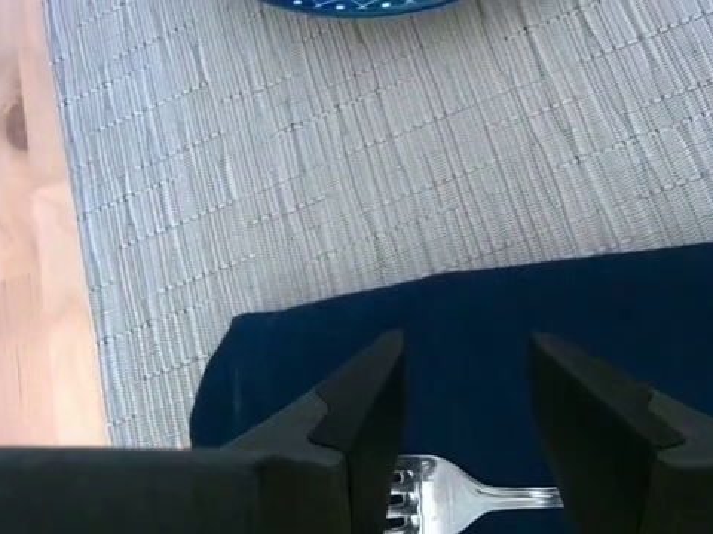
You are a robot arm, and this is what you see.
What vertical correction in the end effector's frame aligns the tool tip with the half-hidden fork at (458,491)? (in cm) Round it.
down by 6
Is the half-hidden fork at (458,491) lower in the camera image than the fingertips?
yes
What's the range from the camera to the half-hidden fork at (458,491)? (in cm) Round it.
16
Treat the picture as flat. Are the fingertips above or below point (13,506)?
above
